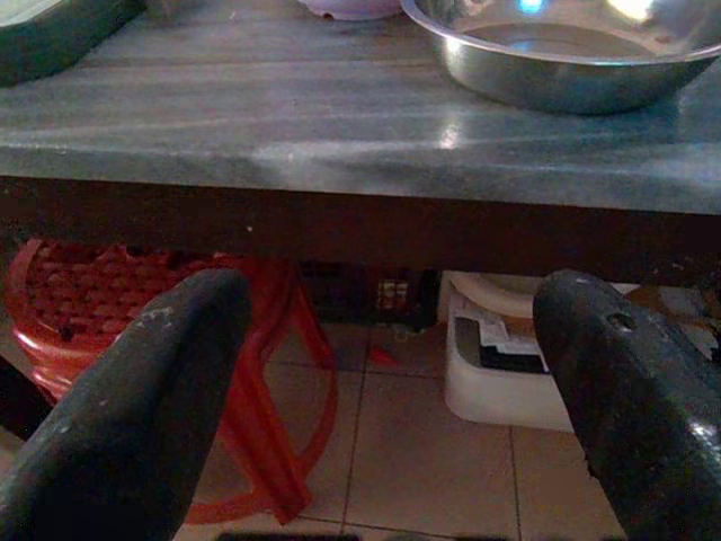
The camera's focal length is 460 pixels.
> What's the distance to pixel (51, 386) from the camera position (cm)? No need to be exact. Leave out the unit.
42
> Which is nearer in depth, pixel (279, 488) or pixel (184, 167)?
pixel (184, 167)
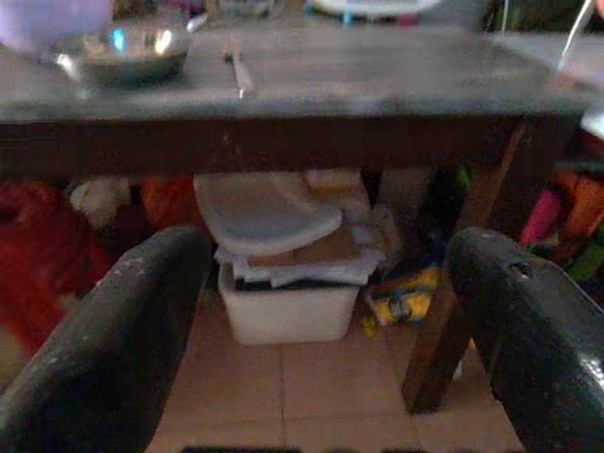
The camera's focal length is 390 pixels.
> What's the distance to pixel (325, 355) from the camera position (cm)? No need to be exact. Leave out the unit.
93
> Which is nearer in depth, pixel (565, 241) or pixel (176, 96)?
pixel (176, 96)
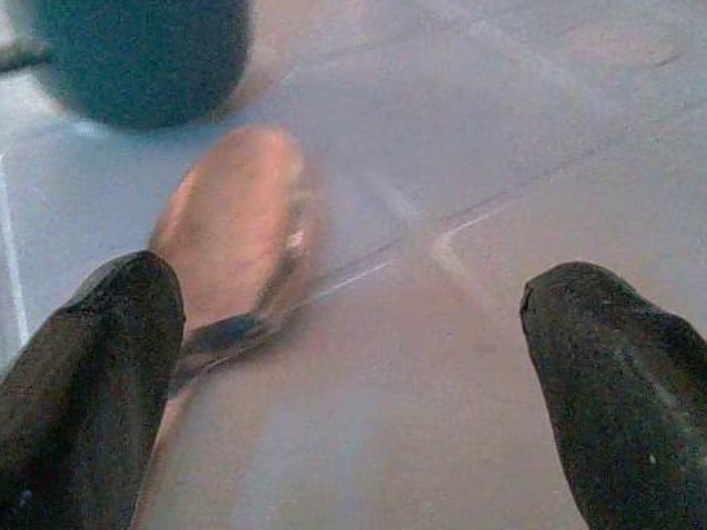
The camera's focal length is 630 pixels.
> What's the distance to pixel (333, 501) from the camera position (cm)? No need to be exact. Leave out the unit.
12
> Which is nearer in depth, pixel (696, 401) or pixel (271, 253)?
pixel (696, 401)
